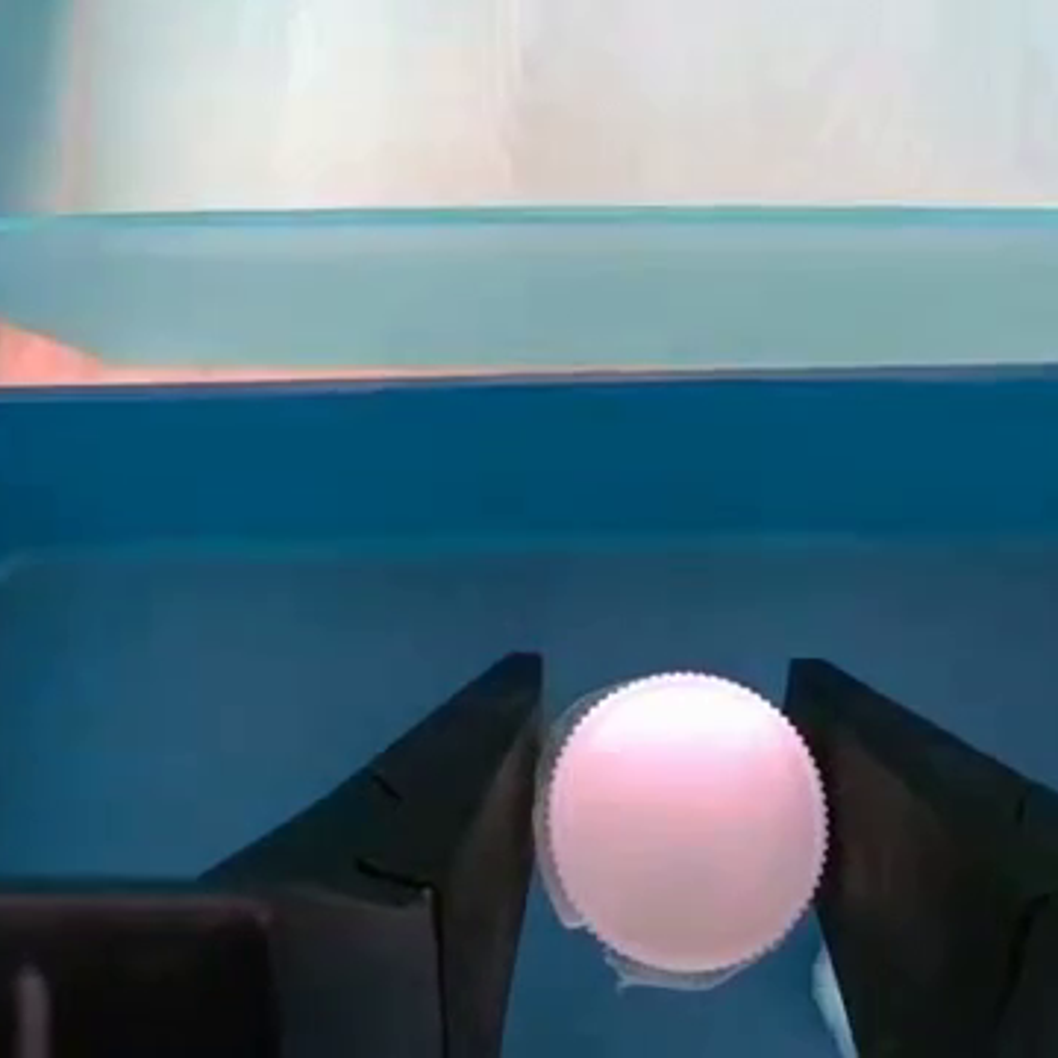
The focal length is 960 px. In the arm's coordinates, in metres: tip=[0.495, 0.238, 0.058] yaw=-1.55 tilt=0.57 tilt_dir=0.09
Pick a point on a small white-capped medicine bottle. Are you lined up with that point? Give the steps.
Small white-capped medicine bottle: pixel (683, 824)
Going straight down, the gripper lands at: (669, 704)
Gap right in the picture ≈ 0.000 m
Gap up in the picture ≈ -0.011 m
Picture right, in the arm's axes = (cos(yaw), sin(yaw)) = (cos(-1.55), sin(-1.55)) = (0.021, -1.000)
Picture up, in the arm's axes = (-sin(yaw), cos(yaw)) = (1.000, 0.021)
Move = gap right × picture right + gap up × picture up = 0.000 × (0.021, -1.000) + (-0.011) × (1.000, 0.021) = (-0.011, 0.000) m
Target = tip + move = (0.495, 0.238) + (-0.011, 0.000) = (0.484, 0.238) m
Distance to move = √((-0.011)² + 0.000²) = 0.011 m
Lined up (within 0.02 m)? 0.011 < 0.02, so yes
